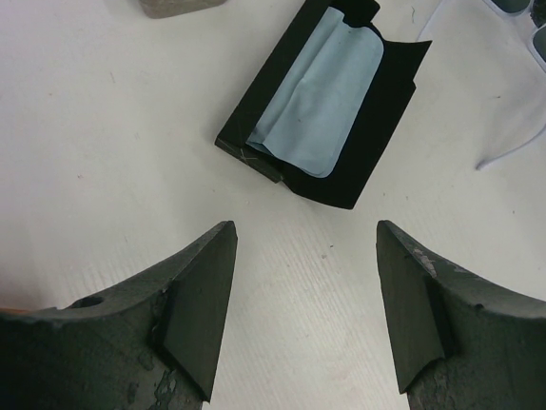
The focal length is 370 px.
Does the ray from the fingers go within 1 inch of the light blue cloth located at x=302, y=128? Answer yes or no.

No

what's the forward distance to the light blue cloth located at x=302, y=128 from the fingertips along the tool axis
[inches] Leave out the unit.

4.8

